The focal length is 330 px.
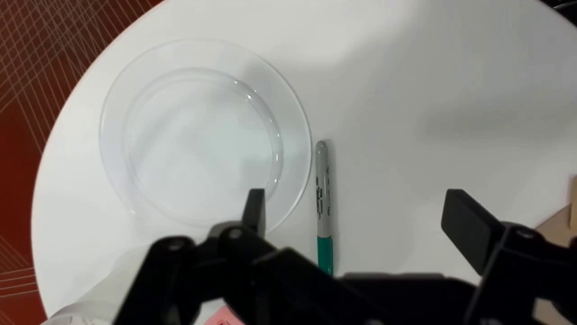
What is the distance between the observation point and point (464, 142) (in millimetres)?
277

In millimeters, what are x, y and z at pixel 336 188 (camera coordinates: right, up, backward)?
(40, -22, -297)

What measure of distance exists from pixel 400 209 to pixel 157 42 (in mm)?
248

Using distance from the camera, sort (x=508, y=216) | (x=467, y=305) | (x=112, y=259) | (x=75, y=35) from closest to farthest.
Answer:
(x=467, y=305), (x=508, y=216), (x=112, y=259), (x=75, y=35)

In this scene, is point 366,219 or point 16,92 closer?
point 366,219

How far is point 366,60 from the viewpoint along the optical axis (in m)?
0.263

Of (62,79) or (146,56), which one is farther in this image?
(62,79)

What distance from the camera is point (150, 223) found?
0.314 meters

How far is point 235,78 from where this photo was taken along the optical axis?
10.58 inches

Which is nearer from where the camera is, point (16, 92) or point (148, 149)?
point (148, 149)

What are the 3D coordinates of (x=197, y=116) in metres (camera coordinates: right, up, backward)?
(-0.079, 0.040, -0.279)

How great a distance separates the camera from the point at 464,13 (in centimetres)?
24.8

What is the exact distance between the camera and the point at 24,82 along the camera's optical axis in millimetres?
537

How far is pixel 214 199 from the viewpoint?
30.2 cm

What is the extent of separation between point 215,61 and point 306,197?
139 mm

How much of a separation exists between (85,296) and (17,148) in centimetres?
48.2

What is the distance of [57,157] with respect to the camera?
0.291 meters

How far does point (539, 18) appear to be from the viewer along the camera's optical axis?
0.804 ft

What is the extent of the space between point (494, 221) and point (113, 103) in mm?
279

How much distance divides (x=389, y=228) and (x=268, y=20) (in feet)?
0.679

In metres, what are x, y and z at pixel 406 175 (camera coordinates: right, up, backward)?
(0.100, -0.010, -0.289)

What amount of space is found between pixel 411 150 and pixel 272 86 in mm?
129

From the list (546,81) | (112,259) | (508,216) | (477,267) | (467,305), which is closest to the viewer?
(467,305)
